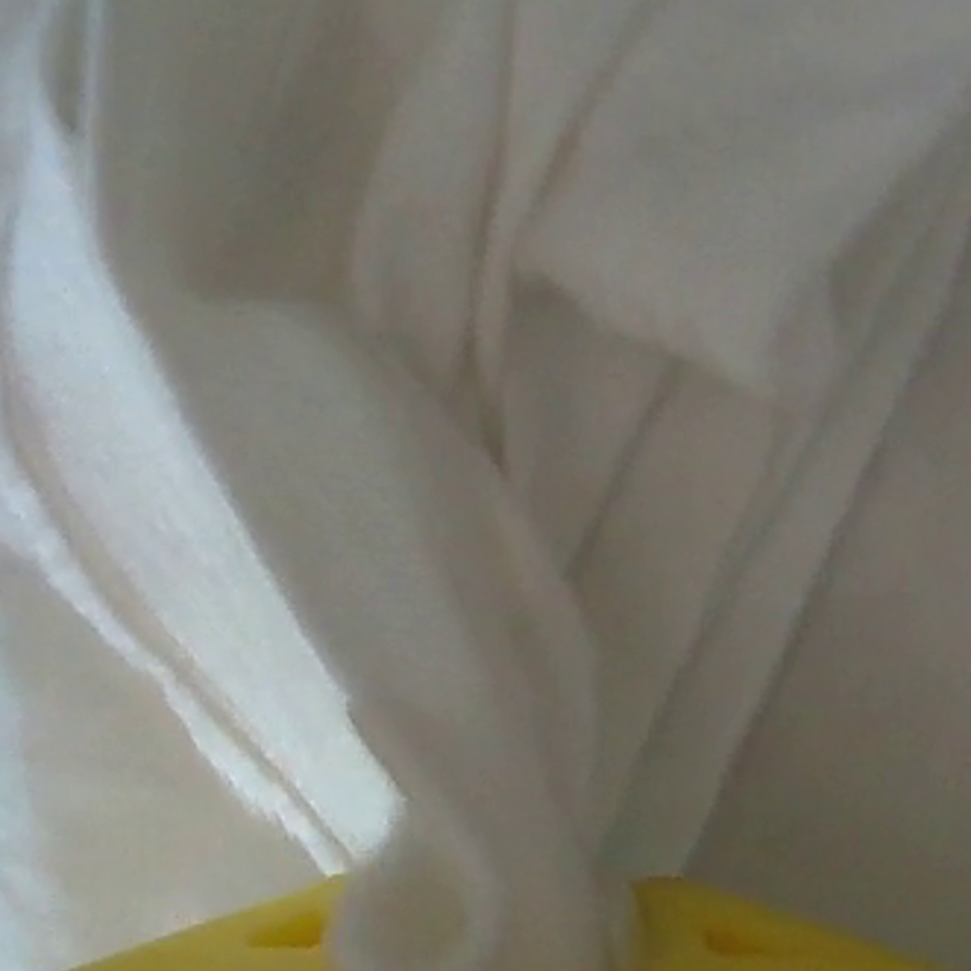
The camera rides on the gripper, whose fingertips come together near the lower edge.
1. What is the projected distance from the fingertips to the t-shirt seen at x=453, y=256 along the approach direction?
About 4.9 cm.
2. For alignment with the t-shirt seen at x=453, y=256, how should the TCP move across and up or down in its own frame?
0.7 cm to the left; 4.3 cm up.
